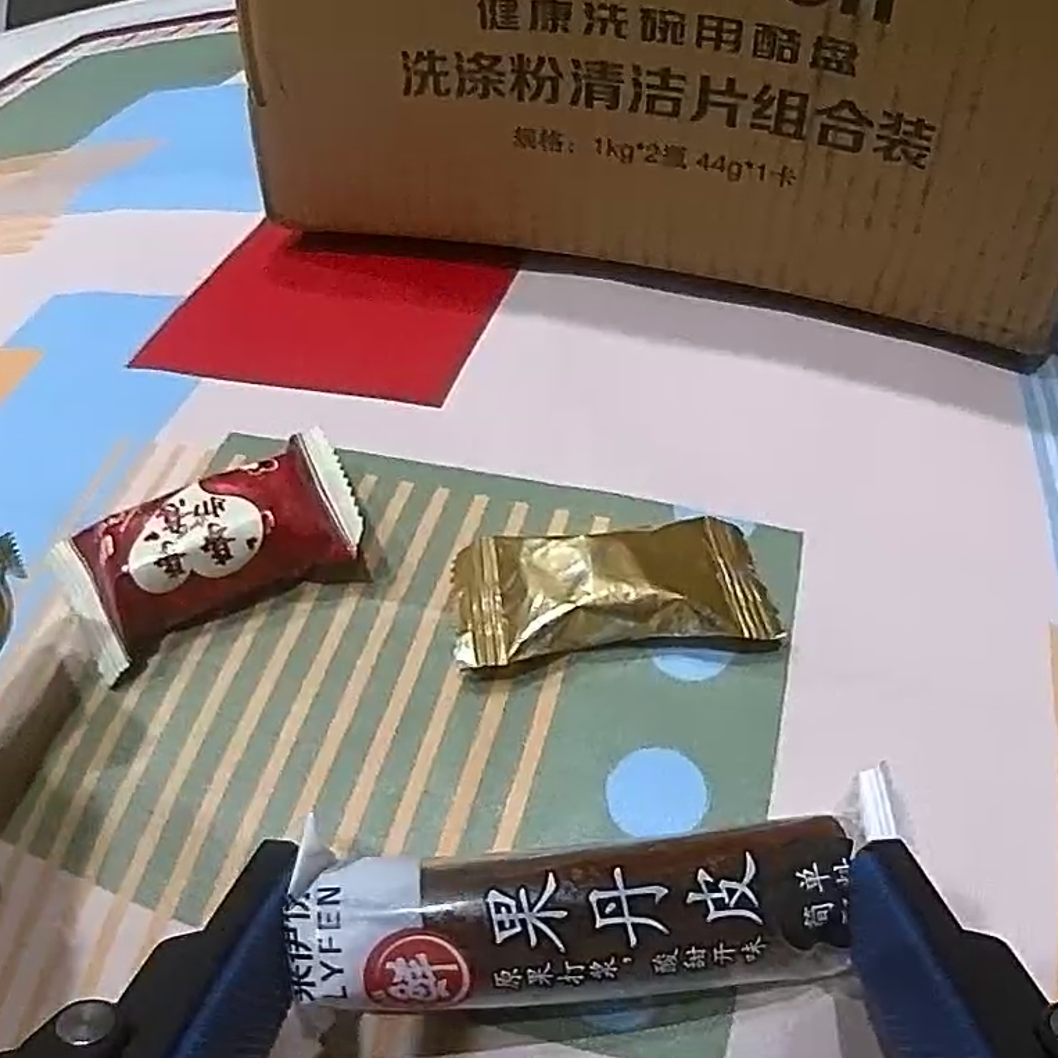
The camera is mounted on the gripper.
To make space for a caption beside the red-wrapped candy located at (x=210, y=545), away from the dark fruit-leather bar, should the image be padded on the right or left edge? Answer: Left
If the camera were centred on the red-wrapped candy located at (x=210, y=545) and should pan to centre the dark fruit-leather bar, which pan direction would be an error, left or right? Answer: Left
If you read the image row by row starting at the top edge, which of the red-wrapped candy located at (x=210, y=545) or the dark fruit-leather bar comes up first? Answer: The red-wrapped candy
